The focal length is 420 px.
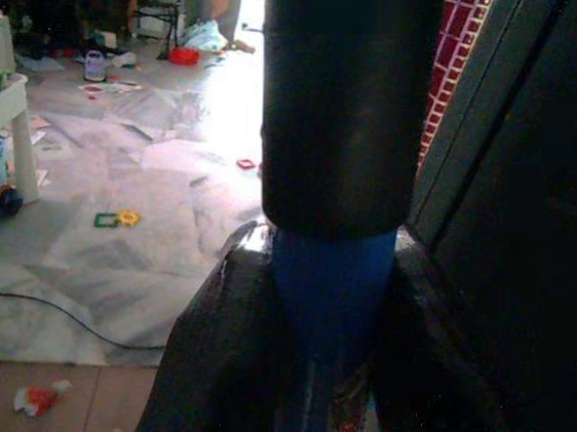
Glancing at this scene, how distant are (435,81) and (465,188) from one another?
21.2 centimetres

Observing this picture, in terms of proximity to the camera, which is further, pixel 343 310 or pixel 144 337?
pixel 144 337

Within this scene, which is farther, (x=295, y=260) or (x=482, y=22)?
(x=482, y=22)

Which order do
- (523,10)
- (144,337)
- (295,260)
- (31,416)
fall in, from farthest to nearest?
(144,337) → (31,416) → (523,10) → (295,260)

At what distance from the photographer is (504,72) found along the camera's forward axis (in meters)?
0.69

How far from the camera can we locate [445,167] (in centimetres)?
79.5

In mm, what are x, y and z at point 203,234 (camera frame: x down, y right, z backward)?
(61, -281, -1388)

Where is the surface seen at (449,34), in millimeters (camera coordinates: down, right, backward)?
(-313, 277, -724)

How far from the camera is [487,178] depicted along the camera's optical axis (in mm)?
777

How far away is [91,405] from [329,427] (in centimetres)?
95.1

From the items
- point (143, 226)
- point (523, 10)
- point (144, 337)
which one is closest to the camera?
point (523, 10)

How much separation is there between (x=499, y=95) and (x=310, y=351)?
2.519 feet

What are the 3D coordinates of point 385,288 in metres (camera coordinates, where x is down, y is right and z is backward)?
(0.012, 0.016, -0.071)

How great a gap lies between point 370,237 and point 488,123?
0.78 m

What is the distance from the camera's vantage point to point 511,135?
73.0cm

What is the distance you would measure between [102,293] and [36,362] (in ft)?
0.76

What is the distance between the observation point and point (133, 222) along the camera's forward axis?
53.65 inches

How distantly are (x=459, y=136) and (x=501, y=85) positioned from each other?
105 millimetres

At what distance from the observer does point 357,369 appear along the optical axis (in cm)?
7.5

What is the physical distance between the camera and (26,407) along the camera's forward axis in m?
0.83

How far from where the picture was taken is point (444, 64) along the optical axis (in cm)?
73.0

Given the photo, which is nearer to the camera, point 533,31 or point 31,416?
point 533,31

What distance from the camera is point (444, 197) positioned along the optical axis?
2.723 ft
